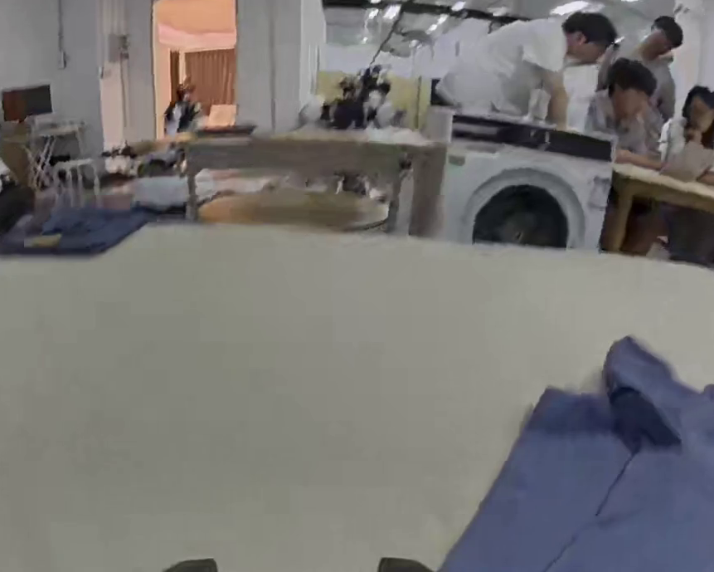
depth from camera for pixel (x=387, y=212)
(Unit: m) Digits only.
1.83
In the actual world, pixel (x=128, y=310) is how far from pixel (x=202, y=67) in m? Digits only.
6.45
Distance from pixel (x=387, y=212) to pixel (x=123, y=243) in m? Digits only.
1.15
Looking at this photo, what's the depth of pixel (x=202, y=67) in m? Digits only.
5.94
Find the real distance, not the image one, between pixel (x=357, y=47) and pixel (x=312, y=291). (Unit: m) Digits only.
8.19
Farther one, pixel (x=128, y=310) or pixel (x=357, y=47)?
pixel (x=357, y=47)
